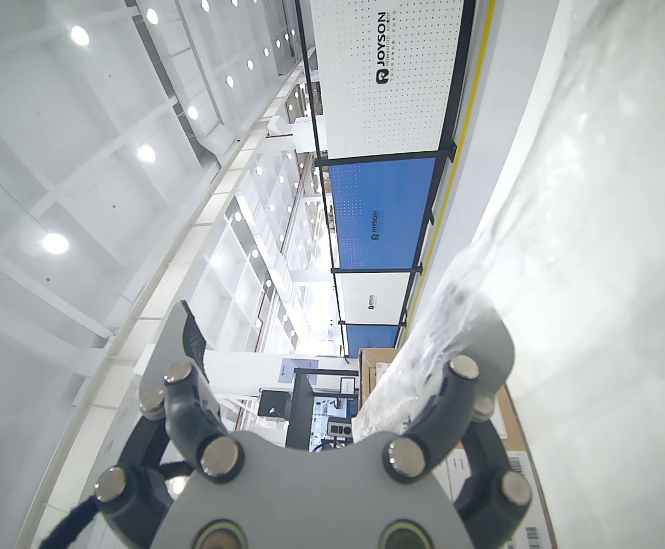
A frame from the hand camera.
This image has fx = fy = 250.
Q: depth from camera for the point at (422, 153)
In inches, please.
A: Roughly 78.3 inches
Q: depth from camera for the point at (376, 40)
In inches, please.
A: Roughly 59.5 inches
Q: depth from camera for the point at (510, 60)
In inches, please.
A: Roughly 43.9 inches
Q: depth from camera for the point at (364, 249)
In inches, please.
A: Roughly 112.8 inches
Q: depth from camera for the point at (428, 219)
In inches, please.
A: Roughly 97.0 inches
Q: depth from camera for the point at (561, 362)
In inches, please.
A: Roughly 7.3 inches
